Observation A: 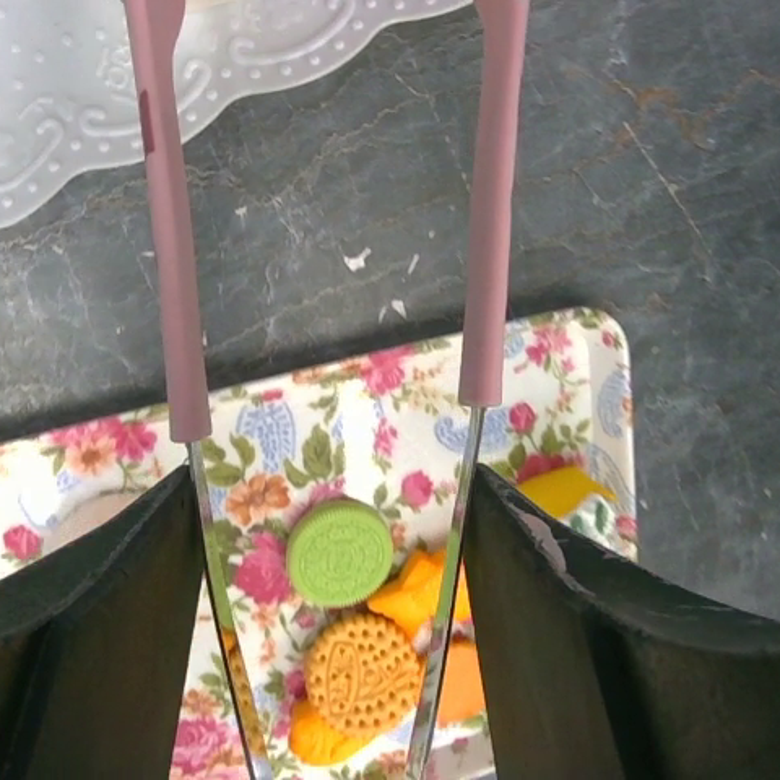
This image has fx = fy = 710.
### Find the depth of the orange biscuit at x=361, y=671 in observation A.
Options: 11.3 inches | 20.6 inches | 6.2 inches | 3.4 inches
11.3 inches

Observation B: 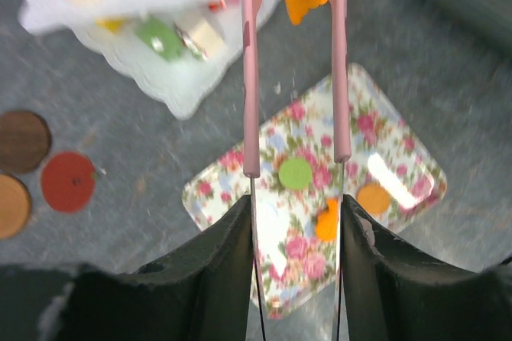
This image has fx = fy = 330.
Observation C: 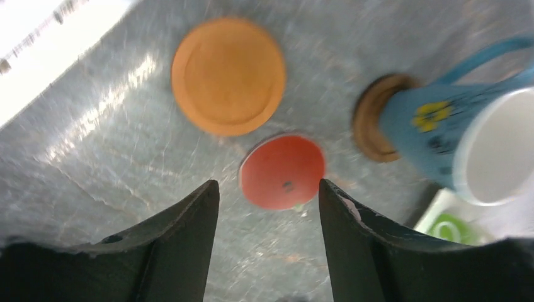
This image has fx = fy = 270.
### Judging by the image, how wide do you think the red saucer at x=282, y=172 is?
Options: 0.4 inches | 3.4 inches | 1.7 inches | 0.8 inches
3.4 inches

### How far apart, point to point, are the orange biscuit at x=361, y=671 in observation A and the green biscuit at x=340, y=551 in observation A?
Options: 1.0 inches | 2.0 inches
2.0 inches

